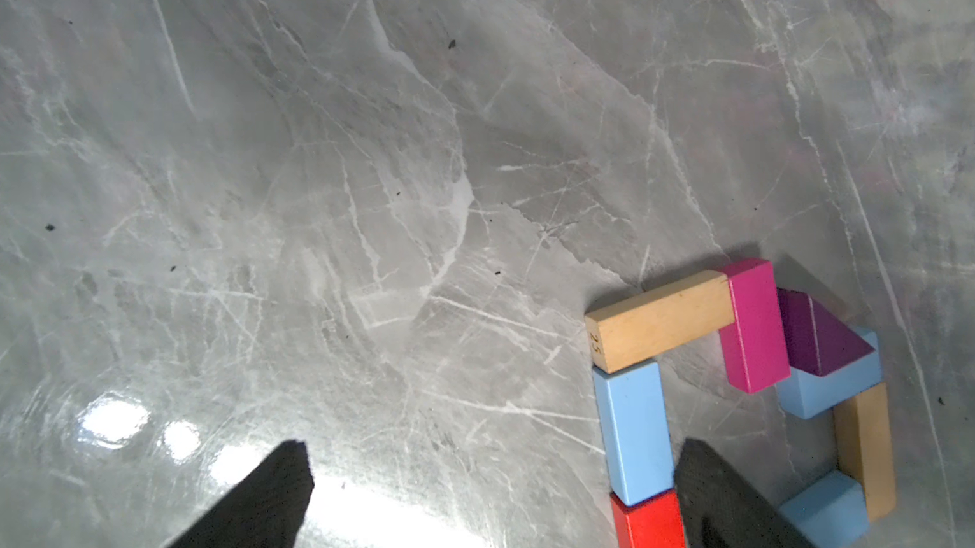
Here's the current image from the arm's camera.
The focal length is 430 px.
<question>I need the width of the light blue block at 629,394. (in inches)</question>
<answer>I'd estimate 1.3 in.</answer>
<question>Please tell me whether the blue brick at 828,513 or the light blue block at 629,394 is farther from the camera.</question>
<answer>The blue brick is the farther one.</answer>
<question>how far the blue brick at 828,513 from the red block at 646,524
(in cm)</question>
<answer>About 12.1 cm, straight-line.</answer>
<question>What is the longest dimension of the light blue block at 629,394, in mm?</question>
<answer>Best guess, 61 mm.</answer>
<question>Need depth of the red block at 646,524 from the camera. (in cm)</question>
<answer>It's roughly 20.7 cm from the lens.</answer>
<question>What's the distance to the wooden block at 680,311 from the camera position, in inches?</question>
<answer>It's roughly 8.3 in from the lens.</answer>
